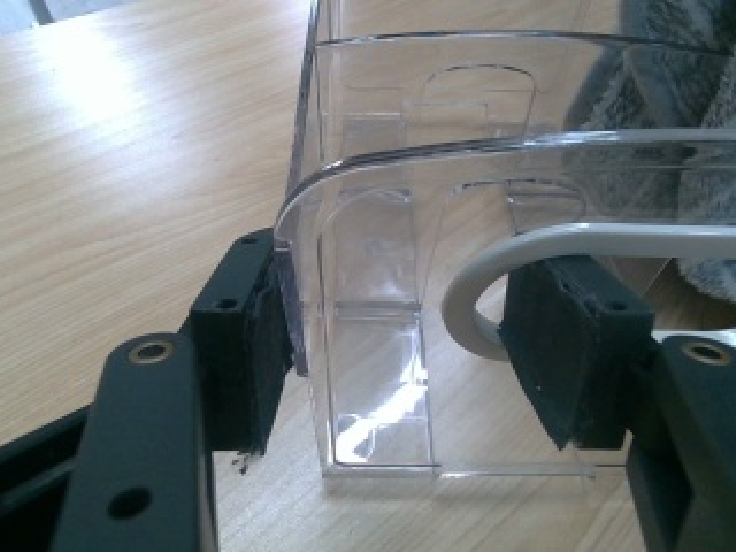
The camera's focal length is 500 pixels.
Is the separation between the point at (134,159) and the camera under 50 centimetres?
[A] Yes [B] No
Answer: [A]
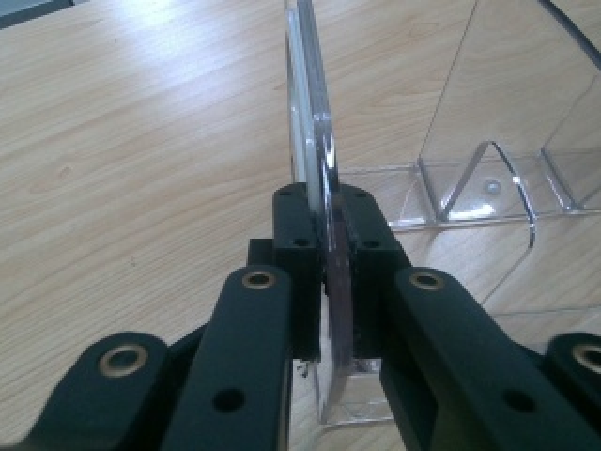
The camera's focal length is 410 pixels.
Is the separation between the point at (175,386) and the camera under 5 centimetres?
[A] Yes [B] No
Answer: [B]
